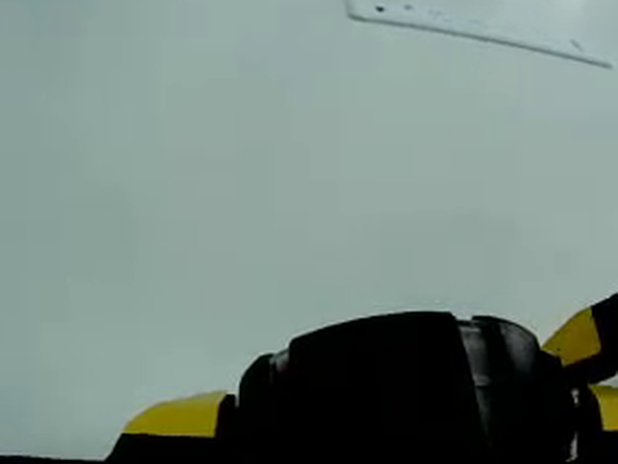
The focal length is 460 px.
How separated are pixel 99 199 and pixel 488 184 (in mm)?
202

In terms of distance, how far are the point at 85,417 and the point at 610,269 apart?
248 mm

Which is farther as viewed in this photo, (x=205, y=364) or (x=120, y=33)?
(x=120, y=33)

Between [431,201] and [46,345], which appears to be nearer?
[46,345]

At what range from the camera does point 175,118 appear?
250 mm

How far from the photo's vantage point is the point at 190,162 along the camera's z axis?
9.03 inches

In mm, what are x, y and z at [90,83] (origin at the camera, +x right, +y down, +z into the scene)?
(-146, -87, 265)

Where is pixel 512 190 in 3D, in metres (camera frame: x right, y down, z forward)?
(0.110, -0.021, 0.234)

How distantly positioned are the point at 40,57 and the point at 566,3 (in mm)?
626

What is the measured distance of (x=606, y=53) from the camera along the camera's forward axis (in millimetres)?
400

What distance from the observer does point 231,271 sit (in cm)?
19.2

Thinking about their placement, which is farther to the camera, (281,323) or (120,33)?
(120,33)

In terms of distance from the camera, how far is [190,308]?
0.591 feet

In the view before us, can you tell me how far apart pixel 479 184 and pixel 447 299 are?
7.9 cm

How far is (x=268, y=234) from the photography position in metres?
0.206

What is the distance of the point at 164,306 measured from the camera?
179 millimetres

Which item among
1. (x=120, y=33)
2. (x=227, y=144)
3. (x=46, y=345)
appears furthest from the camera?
(x=120, y=33)

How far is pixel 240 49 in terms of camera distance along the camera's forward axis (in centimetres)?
30.5

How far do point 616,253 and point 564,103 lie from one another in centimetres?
15.3

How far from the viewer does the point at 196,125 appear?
0.248 m

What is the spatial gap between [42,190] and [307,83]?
17.2cm

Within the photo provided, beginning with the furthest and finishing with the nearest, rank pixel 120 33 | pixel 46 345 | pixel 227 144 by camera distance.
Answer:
1. pixel 120 33
2. pixel 227 144
3. pixel 46 345

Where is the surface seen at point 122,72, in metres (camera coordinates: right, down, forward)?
(-0.127, -0.096, 0.274)
